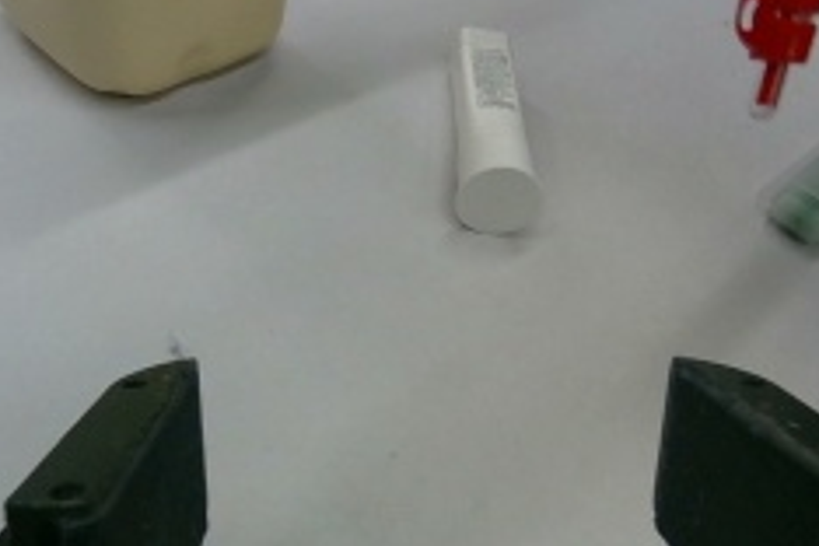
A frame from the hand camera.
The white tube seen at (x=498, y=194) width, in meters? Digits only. 0.021
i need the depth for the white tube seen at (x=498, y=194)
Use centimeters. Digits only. 23.5
